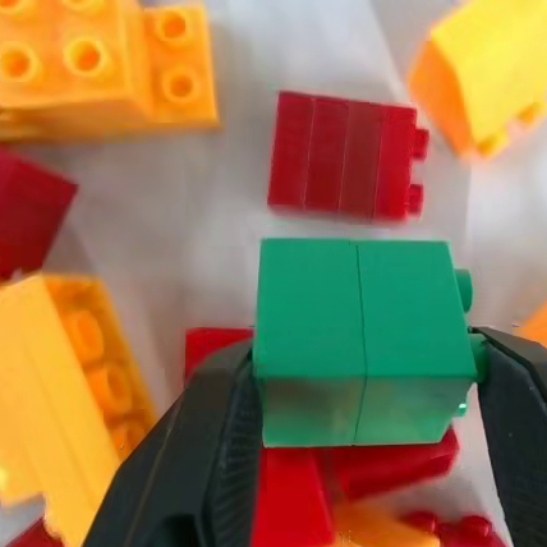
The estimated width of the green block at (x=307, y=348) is 2.0 cm.
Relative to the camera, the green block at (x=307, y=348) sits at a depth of 9.2 cm.
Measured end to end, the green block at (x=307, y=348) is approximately 4.5 cm.
